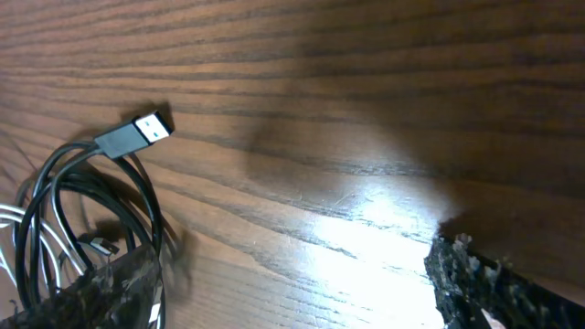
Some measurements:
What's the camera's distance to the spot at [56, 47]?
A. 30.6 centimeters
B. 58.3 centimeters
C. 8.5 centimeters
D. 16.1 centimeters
D.
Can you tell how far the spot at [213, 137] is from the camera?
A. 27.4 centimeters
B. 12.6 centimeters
B.
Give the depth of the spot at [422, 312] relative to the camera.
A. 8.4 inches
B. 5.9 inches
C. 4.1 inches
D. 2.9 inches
C.
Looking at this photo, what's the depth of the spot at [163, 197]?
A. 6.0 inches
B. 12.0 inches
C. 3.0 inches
A.
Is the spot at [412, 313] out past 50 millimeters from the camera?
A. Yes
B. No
A.
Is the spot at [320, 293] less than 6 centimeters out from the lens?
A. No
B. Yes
A.
